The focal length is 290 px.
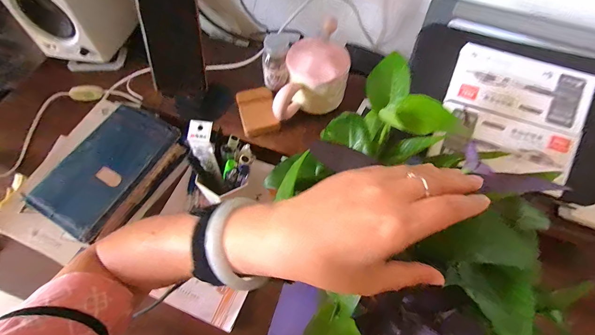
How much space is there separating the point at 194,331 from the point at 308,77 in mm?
389

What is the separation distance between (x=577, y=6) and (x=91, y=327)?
2.724 feet

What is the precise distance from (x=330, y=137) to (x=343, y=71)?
169 mm

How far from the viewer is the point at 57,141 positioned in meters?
0.498

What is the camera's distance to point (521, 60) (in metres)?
0.349

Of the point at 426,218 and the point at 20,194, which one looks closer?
the point at 426,218

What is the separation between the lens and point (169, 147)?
471 mm

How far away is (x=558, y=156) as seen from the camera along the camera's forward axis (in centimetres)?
33.0

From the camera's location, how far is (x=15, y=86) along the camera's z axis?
2.150 feet

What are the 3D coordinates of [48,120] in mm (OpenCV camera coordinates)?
(-482, -91, 568)

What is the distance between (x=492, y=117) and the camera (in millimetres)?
347

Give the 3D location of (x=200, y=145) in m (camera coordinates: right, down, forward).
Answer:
(-0.123, -0.028, 0.372)

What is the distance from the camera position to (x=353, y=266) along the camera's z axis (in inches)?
6.94

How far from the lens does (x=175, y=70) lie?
0.604m

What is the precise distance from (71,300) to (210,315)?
210 millimetres

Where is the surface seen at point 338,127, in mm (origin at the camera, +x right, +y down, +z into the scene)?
(44, -43, 312)

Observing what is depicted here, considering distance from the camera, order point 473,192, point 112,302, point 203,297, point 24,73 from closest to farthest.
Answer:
point 473,192 < point 112,302 < point 203,297 < point 24,73

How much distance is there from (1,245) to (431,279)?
616mm

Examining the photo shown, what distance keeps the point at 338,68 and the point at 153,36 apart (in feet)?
1.102

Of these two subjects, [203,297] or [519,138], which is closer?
[519,138]

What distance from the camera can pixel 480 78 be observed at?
34.9 centimetres

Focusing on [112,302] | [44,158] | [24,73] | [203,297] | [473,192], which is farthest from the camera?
[24,73]

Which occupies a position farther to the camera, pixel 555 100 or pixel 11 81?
pixel 11 81
